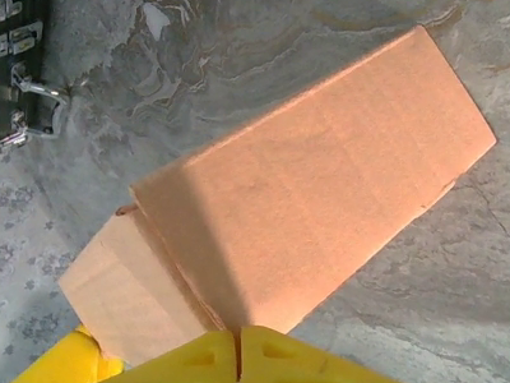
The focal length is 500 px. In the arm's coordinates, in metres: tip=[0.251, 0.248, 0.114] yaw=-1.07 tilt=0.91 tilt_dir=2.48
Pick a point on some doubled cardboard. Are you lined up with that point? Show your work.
Doubled cardboard: at (246, 231)
Where the gripper would land, going straight down: (329, 279)
Error right in the picture ≈ -0.014 m
Error up in the picture ≈ 0.012 m
Picture right, in the arm's axes = (cos(yaw), sin(yaw)) = (cos(-1.07), sin(-1.07)) = (0.480, -0.877)
Picture up, in the arm's axes = (-sin(yaw), cos(yaw)) = (0.877, 0.480)
Move = error right × picture right + error up × picture up = -0.014 × (0.480, -0.877) + 0.012 × (0.877, 0.480) = (0.004, 0.018) m
New position = tip + move = (0.251, 0.248) + (0.004, 0.018) = (0.255, 0.266) m
Length of the move = √(0.004² + 0.018²) = 0.018 m
Lined up (within 0.02 m)? 0.018 < 0.02, so yes
